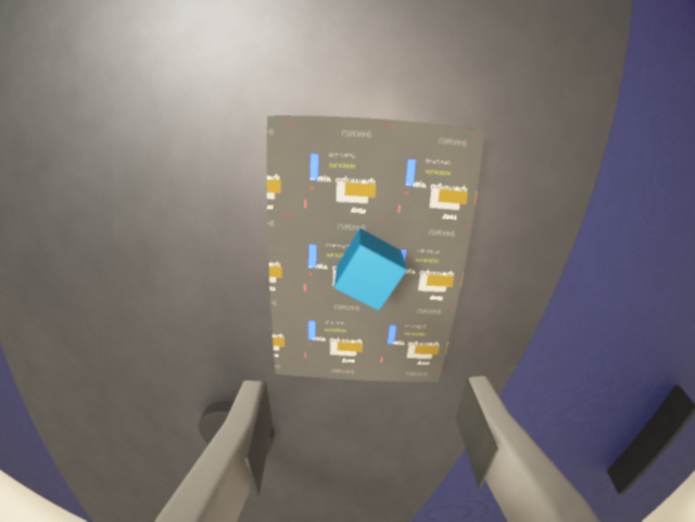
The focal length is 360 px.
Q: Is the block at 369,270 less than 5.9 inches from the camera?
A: No.
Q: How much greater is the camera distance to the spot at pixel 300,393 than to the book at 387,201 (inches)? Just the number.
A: 4.3
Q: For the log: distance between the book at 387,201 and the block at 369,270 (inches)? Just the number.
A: 2.1
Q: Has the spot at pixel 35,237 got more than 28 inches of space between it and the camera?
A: No.
